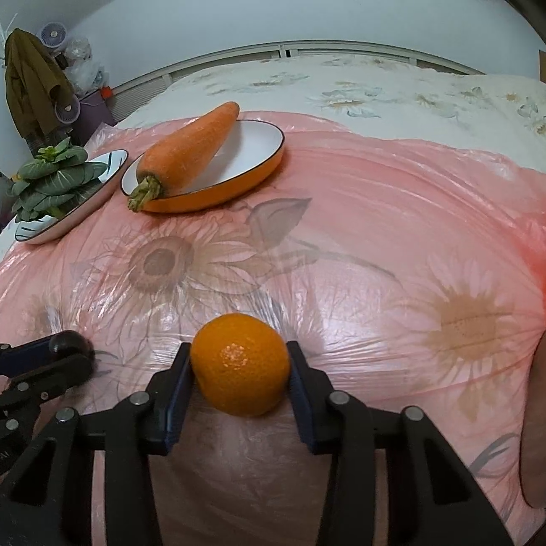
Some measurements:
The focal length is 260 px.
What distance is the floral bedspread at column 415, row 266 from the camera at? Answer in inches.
4.8 inches.
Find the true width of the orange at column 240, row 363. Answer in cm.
3.7 centimeters.
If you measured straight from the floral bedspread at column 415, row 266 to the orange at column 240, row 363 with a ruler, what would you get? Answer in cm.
11.2 centimeters.
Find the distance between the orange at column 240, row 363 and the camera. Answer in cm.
8.8 centimeters.
